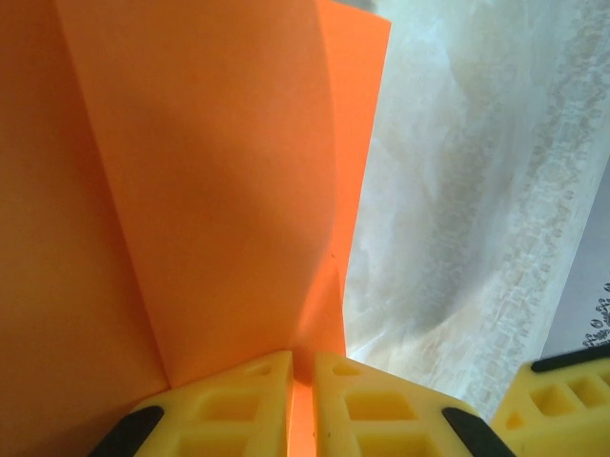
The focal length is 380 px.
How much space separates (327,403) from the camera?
6.5 cm

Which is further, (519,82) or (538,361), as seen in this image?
(519,82)

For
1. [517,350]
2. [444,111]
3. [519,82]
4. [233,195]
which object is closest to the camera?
[233,195]

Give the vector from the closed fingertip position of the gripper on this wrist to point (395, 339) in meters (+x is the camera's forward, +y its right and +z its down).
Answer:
(0.047, 0.035, 0.006)

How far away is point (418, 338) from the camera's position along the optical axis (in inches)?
6.24

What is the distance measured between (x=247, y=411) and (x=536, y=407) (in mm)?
82

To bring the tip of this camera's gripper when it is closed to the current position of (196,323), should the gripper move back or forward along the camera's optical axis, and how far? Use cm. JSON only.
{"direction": "back", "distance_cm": 2.5}

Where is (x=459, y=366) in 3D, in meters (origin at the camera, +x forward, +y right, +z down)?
(0.220, 0.095, 0.080)

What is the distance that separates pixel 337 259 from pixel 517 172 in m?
0.145

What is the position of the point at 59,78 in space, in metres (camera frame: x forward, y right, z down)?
(0.044, -0.029, -0.018)

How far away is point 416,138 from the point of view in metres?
0.110

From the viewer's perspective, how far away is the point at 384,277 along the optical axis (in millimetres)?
121

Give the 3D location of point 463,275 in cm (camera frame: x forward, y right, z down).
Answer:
(17.7, 7.8, 2.1)

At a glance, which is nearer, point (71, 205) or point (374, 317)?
point (71, 205)

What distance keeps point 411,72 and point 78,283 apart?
0.298 feet

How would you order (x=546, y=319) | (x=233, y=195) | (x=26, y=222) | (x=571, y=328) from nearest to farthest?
1. (x=26, y=222)
2. (x=233, y=195)
3. (x=546, y=319)
4. (x=571, y=328)

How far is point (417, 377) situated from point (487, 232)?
78mm

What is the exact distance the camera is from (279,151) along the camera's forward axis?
0.072 metres

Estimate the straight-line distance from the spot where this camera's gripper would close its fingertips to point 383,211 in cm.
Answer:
4.9

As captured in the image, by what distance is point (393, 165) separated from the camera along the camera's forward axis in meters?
0.105

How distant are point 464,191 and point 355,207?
2.93 inches

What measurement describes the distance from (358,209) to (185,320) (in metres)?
0.053

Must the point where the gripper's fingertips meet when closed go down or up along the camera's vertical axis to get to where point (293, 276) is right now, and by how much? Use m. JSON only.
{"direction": "up", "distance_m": 0.024}

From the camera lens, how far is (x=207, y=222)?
0.065 m

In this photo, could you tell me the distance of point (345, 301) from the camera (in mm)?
107

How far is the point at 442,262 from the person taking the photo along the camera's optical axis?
0.502 feet
